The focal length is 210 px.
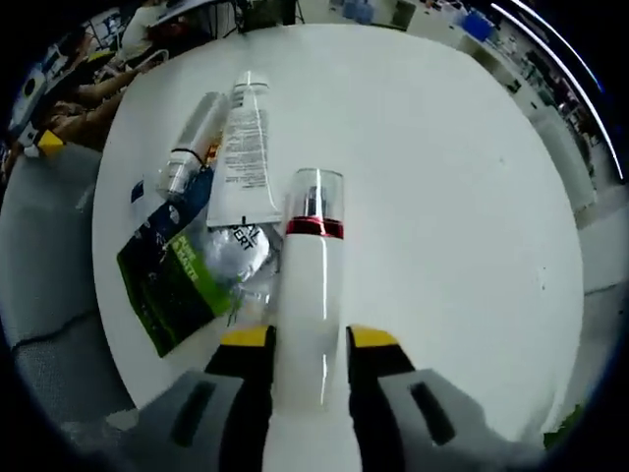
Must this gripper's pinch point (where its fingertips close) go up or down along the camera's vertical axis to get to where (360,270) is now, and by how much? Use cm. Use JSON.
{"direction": "up", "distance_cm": 2.7}

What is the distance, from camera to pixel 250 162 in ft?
0.514

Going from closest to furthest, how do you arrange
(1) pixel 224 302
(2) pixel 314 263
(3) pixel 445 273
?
(2) pixel 314 263, (1) pixel 224 302, (3) pixel 445 273

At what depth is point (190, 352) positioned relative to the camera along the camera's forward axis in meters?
0.131

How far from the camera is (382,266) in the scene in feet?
0.528

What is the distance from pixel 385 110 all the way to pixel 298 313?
0.242 meters

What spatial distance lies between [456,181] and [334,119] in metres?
0.156

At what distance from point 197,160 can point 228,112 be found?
56 mm

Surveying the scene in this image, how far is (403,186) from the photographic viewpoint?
0.182 metres

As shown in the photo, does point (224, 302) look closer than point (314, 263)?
No

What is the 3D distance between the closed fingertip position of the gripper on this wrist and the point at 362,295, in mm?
39

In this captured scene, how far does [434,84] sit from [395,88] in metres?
0.119

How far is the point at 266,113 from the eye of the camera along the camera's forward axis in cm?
16.8

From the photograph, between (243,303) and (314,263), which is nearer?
(314,263)

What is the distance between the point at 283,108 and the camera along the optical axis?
0.199 metres

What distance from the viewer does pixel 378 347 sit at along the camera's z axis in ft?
0.254

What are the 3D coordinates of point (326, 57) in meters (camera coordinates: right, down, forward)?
(0.023, -0.284, 0.239)

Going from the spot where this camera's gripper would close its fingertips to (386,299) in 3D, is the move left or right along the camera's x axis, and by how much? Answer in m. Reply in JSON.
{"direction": "right", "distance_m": 0.049}

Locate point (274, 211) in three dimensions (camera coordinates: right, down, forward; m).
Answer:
(-0.030, -0.019, 0.162)

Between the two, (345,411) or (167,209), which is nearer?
(345,411)

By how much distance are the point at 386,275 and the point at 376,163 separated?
0.349 feet

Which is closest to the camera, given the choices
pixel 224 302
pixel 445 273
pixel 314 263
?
pixel 314 263

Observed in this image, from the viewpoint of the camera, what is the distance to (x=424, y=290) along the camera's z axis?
0.518 ft

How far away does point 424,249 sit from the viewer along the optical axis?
0.167m

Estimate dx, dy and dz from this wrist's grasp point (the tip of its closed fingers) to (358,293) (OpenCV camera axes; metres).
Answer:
(0.024, -0.010, 0.027)

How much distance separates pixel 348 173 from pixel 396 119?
112mm

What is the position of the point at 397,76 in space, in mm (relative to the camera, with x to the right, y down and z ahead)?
(138, -258, 240)
